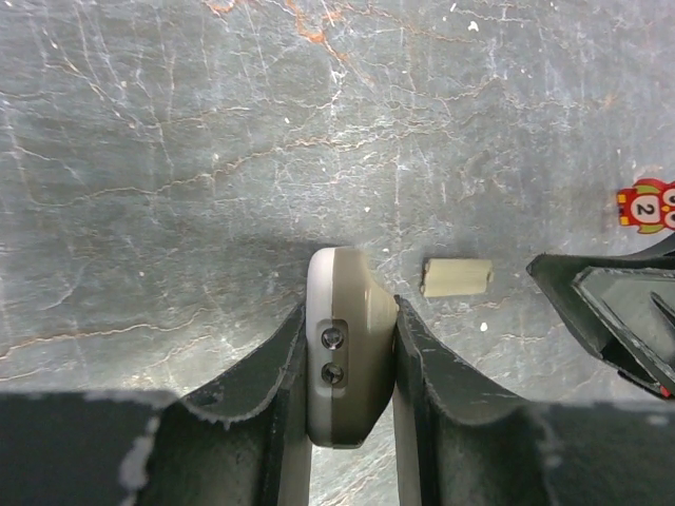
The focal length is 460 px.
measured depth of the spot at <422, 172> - 10.6 in.
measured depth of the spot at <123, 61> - 6.5 in.
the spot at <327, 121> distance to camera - 8.8 in.
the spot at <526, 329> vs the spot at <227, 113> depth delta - 6.4 in.
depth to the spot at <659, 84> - 21.0 in.
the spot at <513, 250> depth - 13.2 in.
